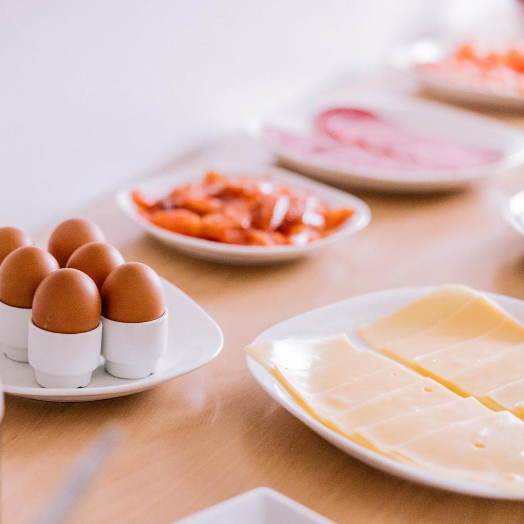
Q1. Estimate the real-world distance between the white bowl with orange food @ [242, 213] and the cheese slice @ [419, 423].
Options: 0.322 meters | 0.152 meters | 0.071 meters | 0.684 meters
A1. 0.322 meters

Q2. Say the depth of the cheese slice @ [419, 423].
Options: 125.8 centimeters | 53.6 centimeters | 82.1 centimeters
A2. 82.1 centimeters

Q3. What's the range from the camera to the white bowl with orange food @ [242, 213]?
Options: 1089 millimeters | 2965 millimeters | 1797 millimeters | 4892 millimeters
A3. 1089 millimeters

